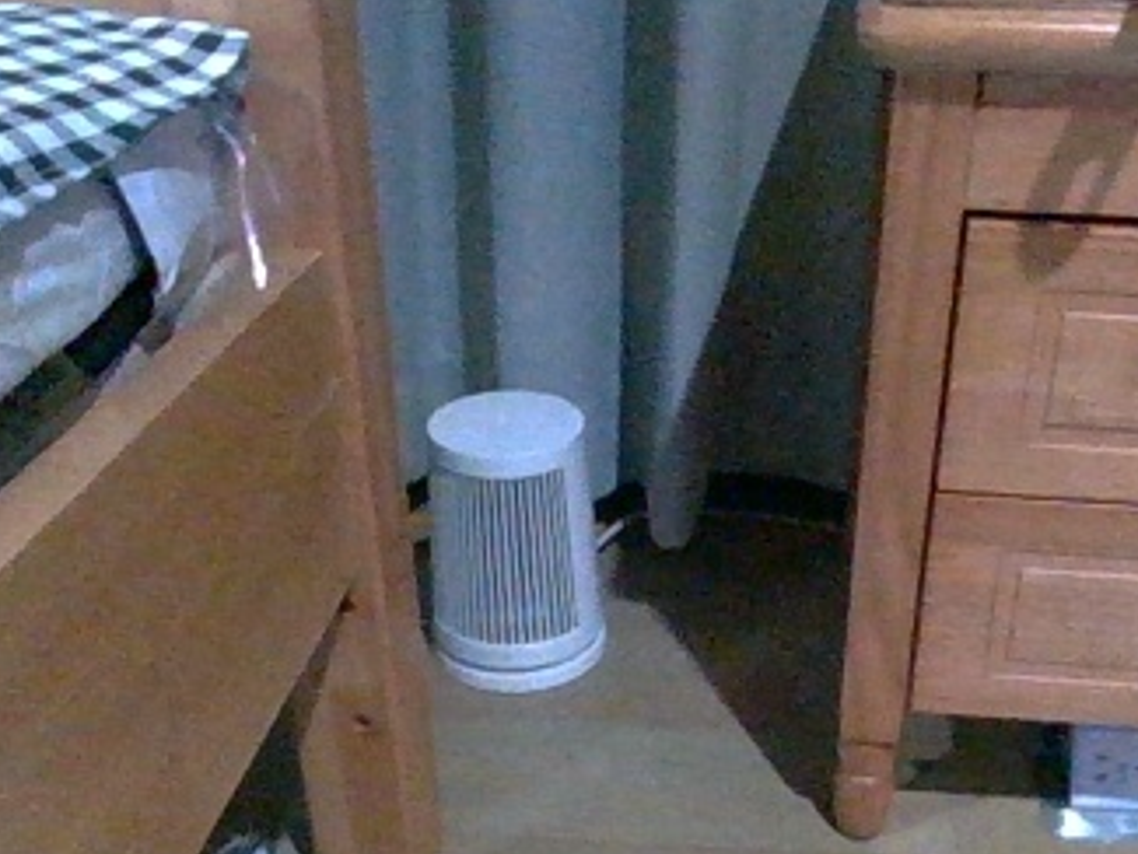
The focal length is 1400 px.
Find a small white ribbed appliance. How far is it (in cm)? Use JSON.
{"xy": [516, 540], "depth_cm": 91.4}
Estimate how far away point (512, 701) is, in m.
1.012
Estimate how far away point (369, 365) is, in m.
0.652
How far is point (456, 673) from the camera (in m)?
1.012
